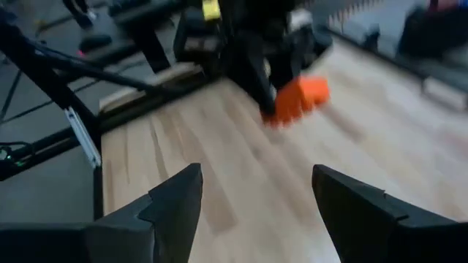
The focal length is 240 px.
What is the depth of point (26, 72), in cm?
47.5
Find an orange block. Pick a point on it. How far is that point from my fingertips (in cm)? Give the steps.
Where the fingertips would meet: pixel (261, 173), depth ≈ 10.9 cm
Orange block: pixel (304, 93), depth ≈ 20.3 cm
Ahead = object depth − fingertip depth = 20.3 − 10.9 = 9.4 cm
Right of the fingertips ≈ 4.5 cm
Down from the fingertips ≈ -5.2 cm
Straight-line distance = √(ahead² + right² + down²) = √(9.4² + 4.5² + (-5.2)²) = 11.6 cm
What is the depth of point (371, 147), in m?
0.443
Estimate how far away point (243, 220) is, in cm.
40.5
